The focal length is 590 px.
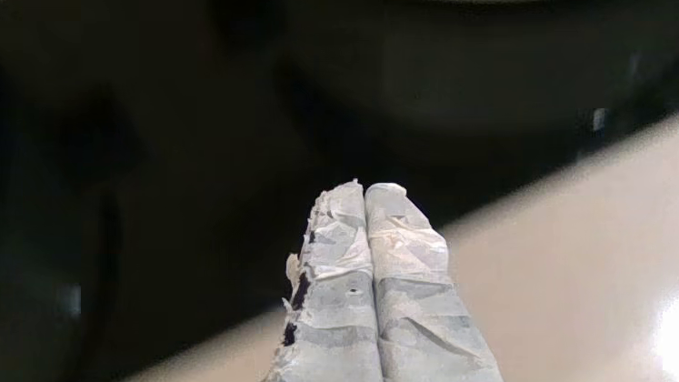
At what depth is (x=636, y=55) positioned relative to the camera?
281 mm

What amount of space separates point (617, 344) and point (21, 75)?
12.05 inches

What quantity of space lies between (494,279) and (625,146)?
0.281 ft

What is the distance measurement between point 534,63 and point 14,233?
0.248m

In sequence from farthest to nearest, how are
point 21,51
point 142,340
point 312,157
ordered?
point 21,51 → point 312,157 → point 142,340

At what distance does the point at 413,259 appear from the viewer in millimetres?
108

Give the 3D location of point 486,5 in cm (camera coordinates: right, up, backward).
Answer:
(7.2, 9.1, -30.4)

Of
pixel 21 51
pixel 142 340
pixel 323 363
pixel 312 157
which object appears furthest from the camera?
pixel 21 51

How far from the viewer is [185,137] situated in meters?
0.275

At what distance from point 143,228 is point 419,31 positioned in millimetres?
162

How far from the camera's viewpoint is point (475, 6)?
305 mm

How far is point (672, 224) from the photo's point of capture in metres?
0.236

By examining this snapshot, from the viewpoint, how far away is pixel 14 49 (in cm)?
31.9

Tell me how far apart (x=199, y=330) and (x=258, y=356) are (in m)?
0.025

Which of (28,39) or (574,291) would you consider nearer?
(574,291)

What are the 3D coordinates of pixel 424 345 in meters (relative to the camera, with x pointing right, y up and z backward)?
(0.013, -0.025, -0.093)

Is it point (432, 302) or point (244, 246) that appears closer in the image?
point (432, 302)

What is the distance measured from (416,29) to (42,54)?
196mm

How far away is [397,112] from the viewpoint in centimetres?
27.3

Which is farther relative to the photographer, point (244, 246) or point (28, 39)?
point (28, 39)

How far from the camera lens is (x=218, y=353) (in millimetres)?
217

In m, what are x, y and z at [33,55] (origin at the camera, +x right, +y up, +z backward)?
(-0.163, 0.072, -0.313)

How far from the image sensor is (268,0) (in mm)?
316
